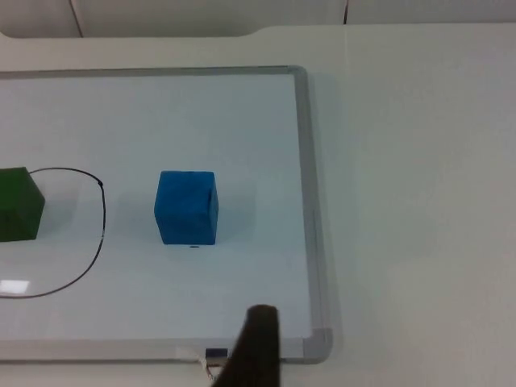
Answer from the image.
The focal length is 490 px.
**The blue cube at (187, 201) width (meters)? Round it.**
Around 0.06 meters

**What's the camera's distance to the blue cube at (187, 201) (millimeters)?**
Around 416 millimeters

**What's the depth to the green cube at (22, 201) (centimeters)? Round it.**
Around 44 centimeters

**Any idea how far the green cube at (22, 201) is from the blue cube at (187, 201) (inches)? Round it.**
Around 6 inches

